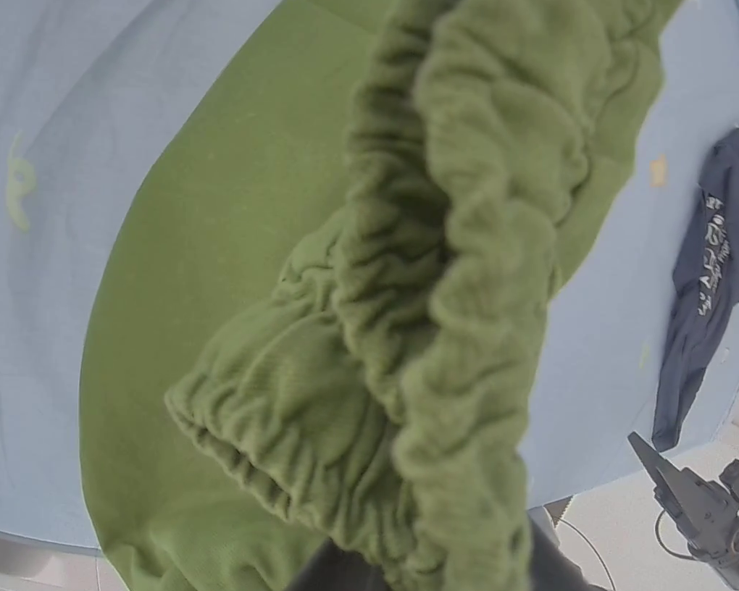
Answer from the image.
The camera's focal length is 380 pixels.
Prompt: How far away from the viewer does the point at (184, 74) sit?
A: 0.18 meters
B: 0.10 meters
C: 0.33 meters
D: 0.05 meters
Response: A: 0.18 meters

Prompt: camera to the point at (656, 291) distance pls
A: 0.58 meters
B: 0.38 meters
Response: B: 0.38 meters

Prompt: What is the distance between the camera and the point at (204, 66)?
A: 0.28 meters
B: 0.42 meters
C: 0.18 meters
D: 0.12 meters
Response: C: 0.18 meters

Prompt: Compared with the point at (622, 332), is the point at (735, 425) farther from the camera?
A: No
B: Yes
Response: B: Yes

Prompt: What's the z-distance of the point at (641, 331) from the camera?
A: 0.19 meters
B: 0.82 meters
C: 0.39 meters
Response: C: 0.39 meters

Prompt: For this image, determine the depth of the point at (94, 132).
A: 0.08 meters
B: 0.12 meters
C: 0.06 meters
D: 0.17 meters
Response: D: 0.17 meters

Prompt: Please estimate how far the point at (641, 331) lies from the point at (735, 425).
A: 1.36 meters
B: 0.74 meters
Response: B: 0.74 meters

